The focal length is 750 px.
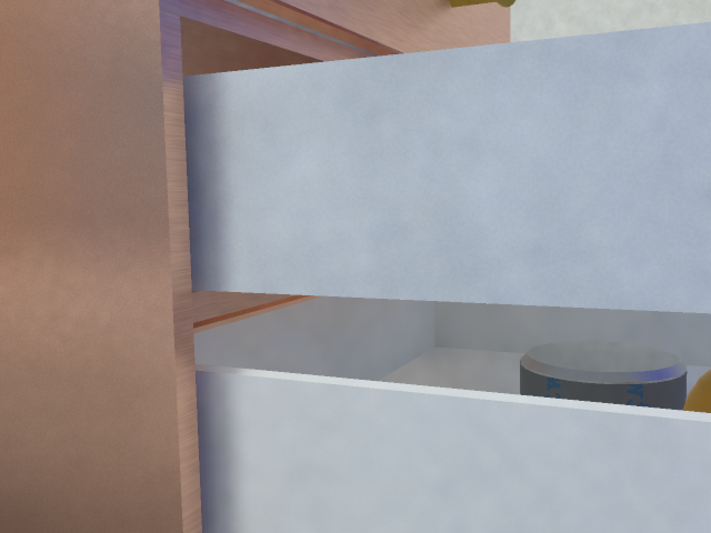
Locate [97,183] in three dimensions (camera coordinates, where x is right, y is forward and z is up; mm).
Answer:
(-83, 242, 27)

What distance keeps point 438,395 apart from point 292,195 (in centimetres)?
7.4

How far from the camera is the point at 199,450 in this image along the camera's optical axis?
0.841ft

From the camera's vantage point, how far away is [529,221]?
0.660ft

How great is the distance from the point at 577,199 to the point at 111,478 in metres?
0.174

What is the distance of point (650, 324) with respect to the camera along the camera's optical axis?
53.3cm

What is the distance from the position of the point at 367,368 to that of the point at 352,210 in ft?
0.900

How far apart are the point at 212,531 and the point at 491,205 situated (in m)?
0.147

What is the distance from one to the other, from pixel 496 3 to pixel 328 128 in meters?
0.350

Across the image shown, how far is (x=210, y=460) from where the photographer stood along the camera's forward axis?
0.836 feet

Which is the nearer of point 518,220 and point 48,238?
point 518,220

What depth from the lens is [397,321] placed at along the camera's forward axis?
53.0cm

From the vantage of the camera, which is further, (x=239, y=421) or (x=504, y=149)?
(x=239, y=421)

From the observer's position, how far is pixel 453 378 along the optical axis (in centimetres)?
50.4

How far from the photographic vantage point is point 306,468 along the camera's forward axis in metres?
0.239

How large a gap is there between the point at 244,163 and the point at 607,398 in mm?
225

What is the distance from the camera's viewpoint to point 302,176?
0.229 m

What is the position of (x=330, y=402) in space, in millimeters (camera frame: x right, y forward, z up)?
(-8, 233, -42)

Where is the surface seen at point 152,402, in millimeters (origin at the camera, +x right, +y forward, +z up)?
(-65, 241, -44)

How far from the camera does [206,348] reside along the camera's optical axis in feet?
1.078
